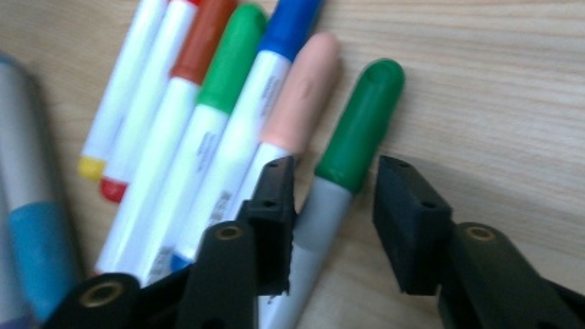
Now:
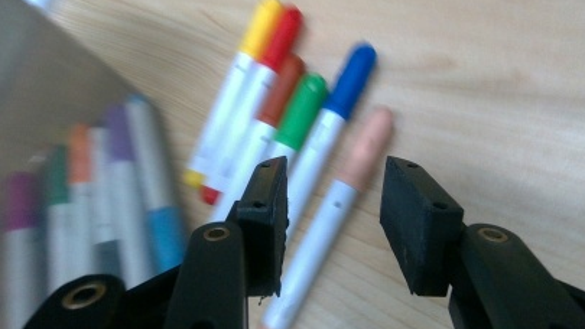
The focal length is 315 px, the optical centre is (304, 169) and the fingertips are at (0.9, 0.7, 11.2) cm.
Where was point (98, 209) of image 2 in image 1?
out of view
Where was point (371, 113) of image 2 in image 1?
[317, 44]
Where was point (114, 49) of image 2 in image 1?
out of view
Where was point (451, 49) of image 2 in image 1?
out of view
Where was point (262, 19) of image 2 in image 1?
out of view
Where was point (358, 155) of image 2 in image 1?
[293, 105]
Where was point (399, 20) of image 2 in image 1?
out of view
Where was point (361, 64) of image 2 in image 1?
out of view
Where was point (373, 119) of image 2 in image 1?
[312, 50]
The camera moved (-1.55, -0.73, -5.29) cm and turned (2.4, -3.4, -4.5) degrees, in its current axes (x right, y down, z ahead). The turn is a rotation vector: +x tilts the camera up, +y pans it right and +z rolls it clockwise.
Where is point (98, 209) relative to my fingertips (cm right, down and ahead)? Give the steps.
In image 1: out of view, so can't triangulate
Depth ≈ 19.6 cm
Right of the camera = (x - centre x) · depth / focal length = (98 - 304) · 19.6 / 315 = -12.8 cm
Down from the camera = (y - centre y) · depth / focal length = (209 - 169) · 19.6 / 315 = 2.5 cm
Offset = (right, down, depth) - fingertips = (-12.8, 2.5, 19.6) - (0.9, 0.7, 11.2) = (-13.7, 1.8, 8.4) cm
Between the fingers? no
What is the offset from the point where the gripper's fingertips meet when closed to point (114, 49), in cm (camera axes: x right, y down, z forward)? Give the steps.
In image 1: out of view, so can't triangulate
Depth ≈ 26.0 cm
Right of the camera ≈ -15.8 cm
Down from the camera ≈ -10.0 cm
Offset = (right, down, depth) - fingertips = (-15.8, -10.0, 26.0) - (0.9, 0.7, 11.2) = (-16.7, -10.7, 14.8) cm
Between the fingers? no
